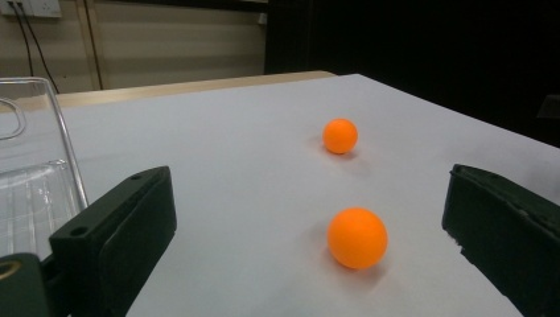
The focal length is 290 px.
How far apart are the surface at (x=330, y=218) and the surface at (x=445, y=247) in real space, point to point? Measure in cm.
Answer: 9.3 centimeters
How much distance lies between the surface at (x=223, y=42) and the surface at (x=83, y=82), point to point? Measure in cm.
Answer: 74.3 centimeters
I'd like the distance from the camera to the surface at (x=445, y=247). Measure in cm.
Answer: 22.5 centimeters
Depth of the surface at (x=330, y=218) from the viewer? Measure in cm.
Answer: 23.4 centimeters
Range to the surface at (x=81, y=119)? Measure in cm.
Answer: 30.0 centimeters
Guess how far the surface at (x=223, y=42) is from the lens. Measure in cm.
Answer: 164.1 centimeters
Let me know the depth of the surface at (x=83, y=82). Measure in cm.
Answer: 128.4 centimeters
